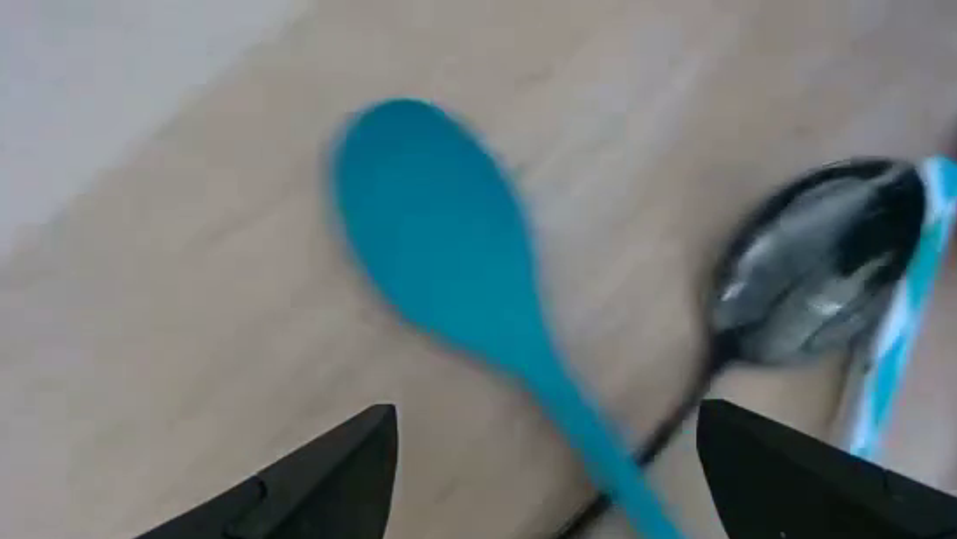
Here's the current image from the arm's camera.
What is the forward (approach-axis) distance from the jaw tips to the teal spoon seen at (487, 333) (mm)? Answer in JSON.
=> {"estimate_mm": 21}
quick check: the teal spoon seen at (487, 333) left or right of the tool tip
Answer in JSON.
=> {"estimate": "left"}
Find how much the teal spoon seen at (487, 333) is above or below the end effector axis, per the wrist camera. (in mm) Answer in JSON. Use signs: + is up.
=> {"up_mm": 10}
